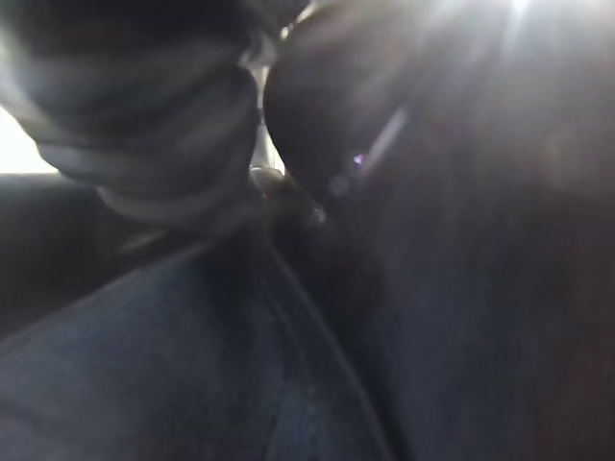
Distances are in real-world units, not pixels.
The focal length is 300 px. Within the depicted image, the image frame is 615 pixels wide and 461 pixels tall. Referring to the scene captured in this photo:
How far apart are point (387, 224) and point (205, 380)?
6.3 cm

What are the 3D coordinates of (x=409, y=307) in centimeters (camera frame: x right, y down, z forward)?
(2.8, 1.5, 7.0)

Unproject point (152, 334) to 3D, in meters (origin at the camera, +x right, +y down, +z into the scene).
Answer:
(-0.037, 0.023, 0.080)

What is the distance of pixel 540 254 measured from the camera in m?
0.064

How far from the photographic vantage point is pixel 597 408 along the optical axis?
2.22 inches

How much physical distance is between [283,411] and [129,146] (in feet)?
0.217

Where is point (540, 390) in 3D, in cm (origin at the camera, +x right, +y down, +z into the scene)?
(5.0, 2.9, 6.1)

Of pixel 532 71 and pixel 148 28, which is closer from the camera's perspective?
pixel 148 28

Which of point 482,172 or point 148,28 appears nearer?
point 148,28

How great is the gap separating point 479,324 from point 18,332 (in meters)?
0.112

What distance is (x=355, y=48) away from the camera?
77 millimetres

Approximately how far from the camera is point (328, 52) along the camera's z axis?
77 mm

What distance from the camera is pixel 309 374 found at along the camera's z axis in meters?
0.073

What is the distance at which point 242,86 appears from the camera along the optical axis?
0.065 meters

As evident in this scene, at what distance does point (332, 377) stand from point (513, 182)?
6.2 cm

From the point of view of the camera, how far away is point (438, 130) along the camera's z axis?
8.5 cm

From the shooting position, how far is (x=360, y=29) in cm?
7.4

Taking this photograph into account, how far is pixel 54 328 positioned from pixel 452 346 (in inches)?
3.71

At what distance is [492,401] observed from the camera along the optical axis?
58 millimetres
